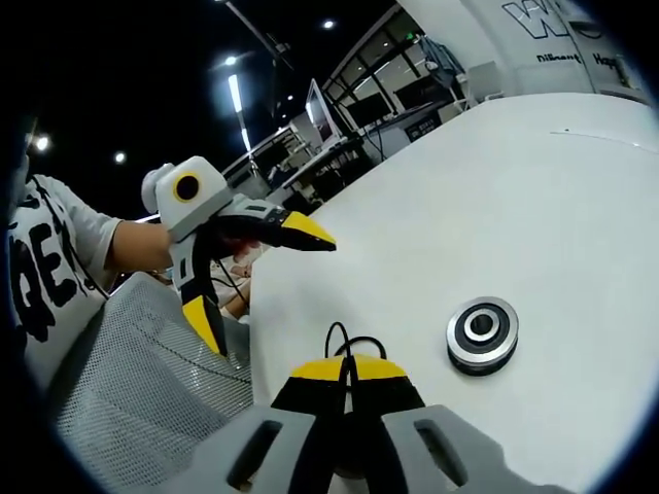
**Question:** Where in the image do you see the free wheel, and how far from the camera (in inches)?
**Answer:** 481,334, 3.5 in

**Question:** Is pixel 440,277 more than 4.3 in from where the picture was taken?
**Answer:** Yes.

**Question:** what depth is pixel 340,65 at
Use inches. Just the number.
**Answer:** 116.8

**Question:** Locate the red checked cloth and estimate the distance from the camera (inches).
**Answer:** No red checked cloth in view.

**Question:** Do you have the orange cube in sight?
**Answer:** No.

